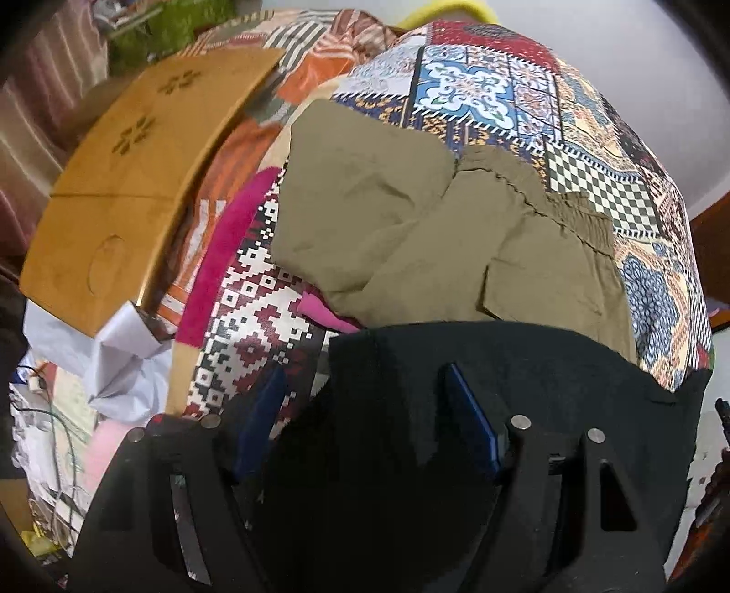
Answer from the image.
- sensor-to-patchwork bedspread at 478,86 distance (metres): 0.268
- the patchwork bedspread at 478,86 / the surface at 590,190 distance (metres): 0.203
- sensor-to-surface at 187,213 distance (metres): 0.264
- the surface at 590,190 depth estimate (metres): 0.268
- the surface at 330,74 depth (metres): 0.433
- nearest pick (the surface at 549,405, the surface at 310,379): surface at 549,405
- farthest of the surface at 391,260 and the surface at 487,469: surface at 391,260
- distance between the surface at 391,260 and the surface at 310,379 (metres): 0.085
